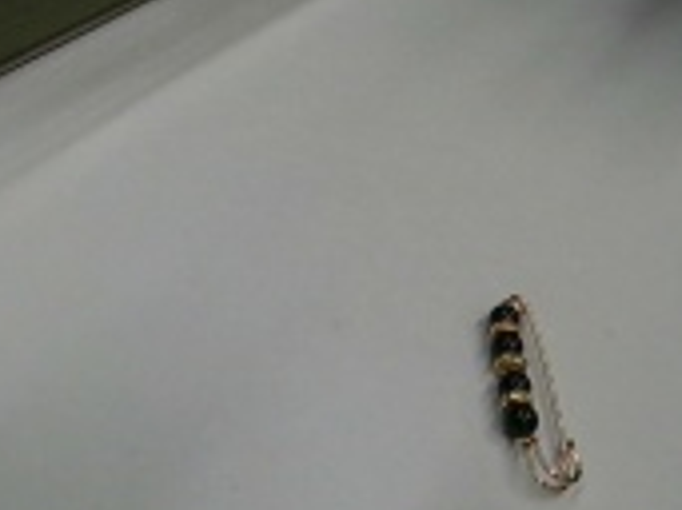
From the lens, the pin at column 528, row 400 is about 192 millimeters away.
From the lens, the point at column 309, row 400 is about 191 millimeters away.
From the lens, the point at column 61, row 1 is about 262 millimeters away.
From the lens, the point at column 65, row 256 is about 209 millimeters away.
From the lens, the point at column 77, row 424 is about 176 millimeters away.
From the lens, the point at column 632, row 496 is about 188 millimeters away.
